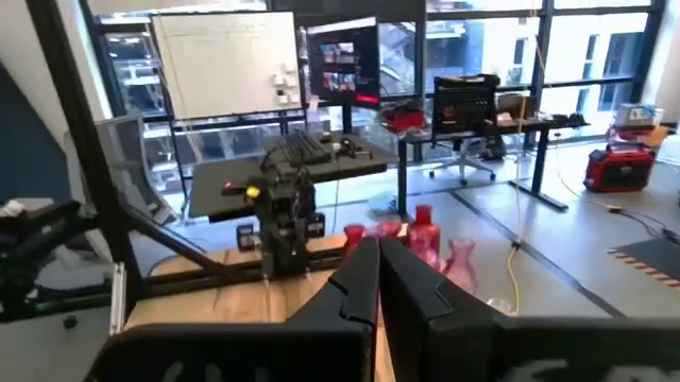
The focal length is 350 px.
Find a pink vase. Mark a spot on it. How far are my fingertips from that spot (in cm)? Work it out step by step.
Where the fingertips would meet: at (379, 250), depth ≈ 10.9 cm
Pink vase: at (459, 271), depth ≈ 49.9 cm
Ahead = object depth − fingertip depth = 49.9 − 10.9 = 39.0 cm
Right of the fingertips ≈ 15.4 cm
Down from the fingertips ≈ 9.7 cm
Total distance = √(ahead² + right² + down²) = √(39.0² + 15.4² + 9.7²) = 43.0 cm
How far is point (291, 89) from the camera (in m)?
3.367
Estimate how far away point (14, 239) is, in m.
0.759
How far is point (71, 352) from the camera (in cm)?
69.2
